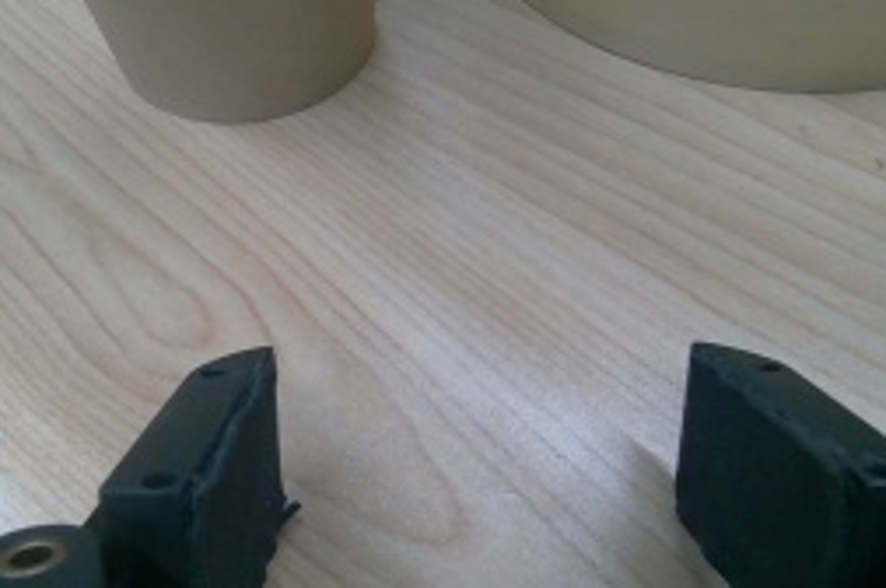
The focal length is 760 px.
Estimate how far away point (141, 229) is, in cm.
13.4
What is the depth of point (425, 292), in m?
0.127
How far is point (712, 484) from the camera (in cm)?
8.3
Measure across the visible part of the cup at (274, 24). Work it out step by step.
Physical size ≈ 5.1 cm
Edge pixels: (99, 24), (376, 24)
Size in the image = 376 - 99 = 277 px
